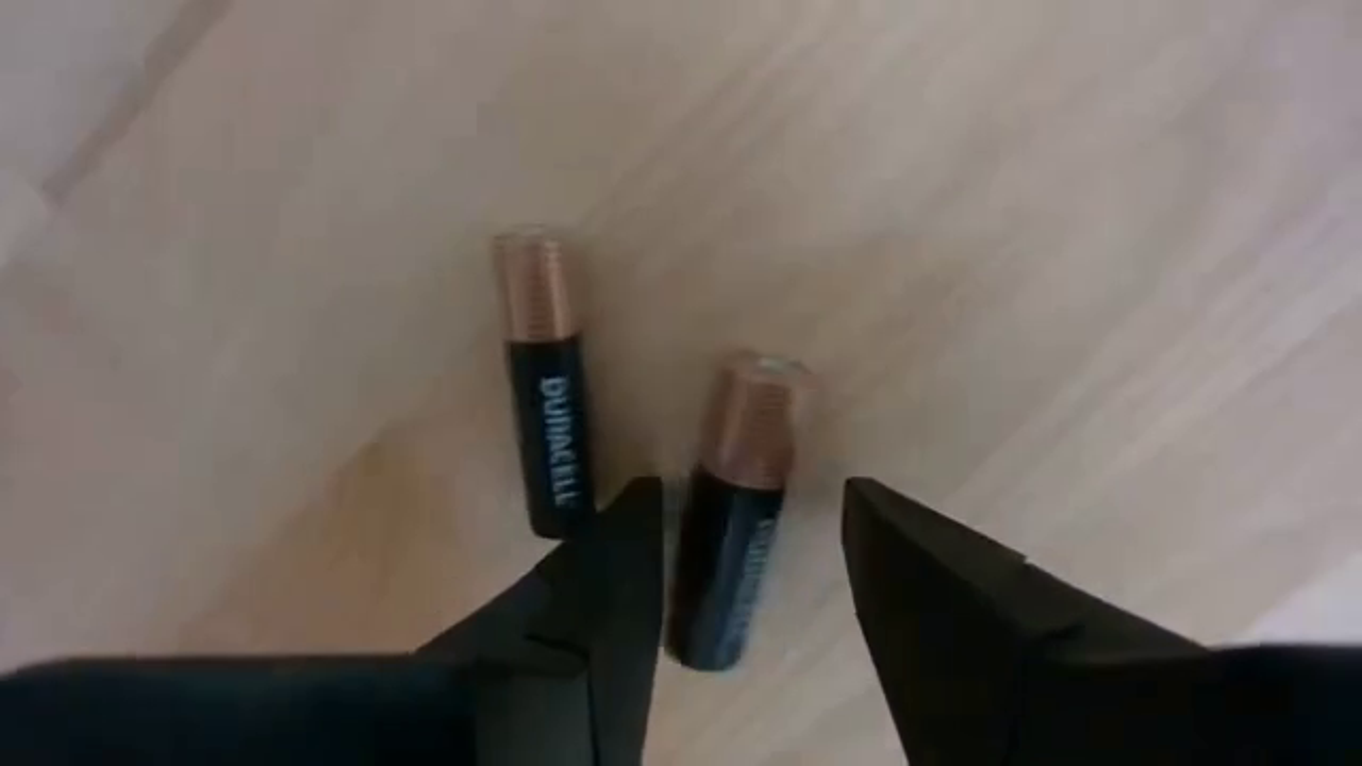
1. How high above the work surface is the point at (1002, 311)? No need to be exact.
approx. 0 inches
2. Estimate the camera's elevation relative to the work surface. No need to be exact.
approx. 4 inches
